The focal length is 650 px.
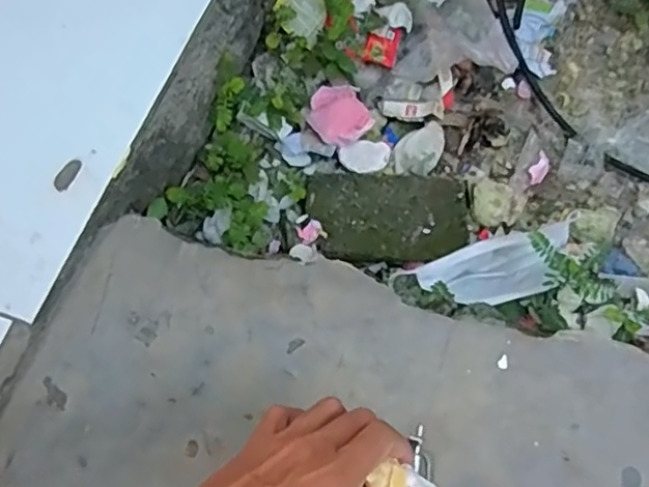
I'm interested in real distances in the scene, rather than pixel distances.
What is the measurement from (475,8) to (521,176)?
0.630 feet

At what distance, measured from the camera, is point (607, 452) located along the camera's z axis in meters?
0.476

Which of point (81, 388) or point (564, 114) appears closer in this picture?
point (81, 388)

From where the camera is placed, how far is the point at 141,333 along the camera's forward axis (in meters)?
0.492

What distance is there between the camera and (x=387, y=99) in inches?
26.15

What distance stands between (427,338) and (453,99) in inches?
11.34

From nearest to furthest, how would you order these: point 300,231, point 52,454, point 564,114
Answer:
point 52,454
point 300,231
point 564,114

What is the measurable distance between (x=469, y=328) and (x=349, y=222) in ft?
0.551

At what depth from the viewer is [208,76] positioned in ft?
1.910

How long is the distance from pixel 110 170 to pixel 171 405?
18.7cm

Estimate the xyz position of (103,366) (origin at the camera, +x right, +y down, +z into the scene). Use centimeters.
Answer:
(-16.4, 9.1, 48.6)

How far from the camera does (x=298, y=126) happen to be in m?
0.665

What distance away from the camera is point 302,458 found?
0.349 metres

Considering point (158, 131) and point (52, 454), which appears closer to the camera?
point (52, 454)

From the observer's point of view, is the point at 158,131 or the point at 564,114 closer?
the point at 158,131

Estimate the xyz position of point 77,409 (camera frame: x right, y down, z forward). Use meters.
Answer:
(-0.180, 0.121, 0.476)

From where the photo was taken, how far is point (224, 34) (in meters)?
0.581

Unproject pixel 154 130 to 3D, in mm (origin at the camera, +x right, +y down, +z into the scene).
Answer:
(-139, -93, 538)

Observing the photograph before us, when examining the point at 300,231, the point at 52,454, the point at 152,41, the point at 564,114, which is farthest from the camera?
the point at 564,114

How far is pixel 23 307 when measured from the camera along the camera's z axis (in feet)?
1.603

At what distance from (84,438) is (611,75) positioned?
651mm

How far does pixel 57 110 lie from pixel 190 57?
0.378 ft

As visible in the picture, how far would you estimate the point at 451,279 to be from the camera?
63.0 centimetres
